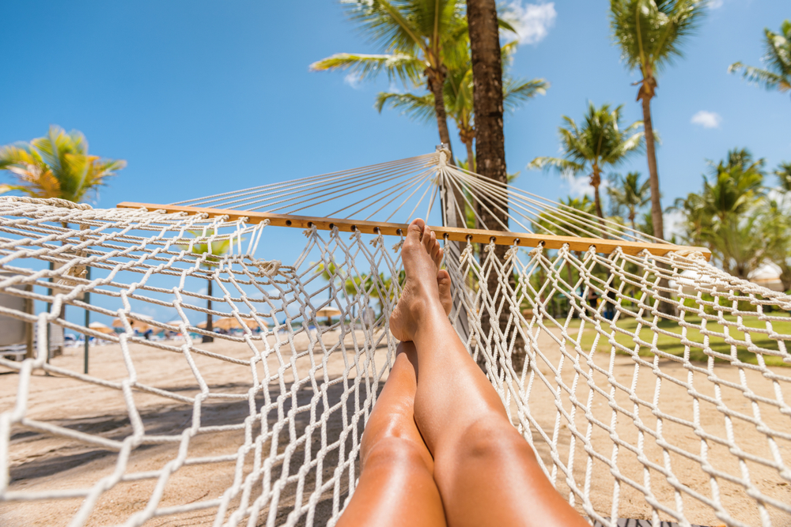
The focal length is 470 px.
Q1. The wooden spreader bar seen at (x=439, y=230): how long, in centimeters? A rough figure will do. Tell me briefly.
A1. The estimate for the length of the wooden spreader bar seen at (x=439, y=230) is 132 cm.

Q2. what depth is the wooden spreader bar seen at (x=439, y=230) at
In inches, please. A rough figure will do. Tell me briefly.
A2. Measured from the camera, the wooden spreader bar seen at (x=439, y=230) is 41 in away.

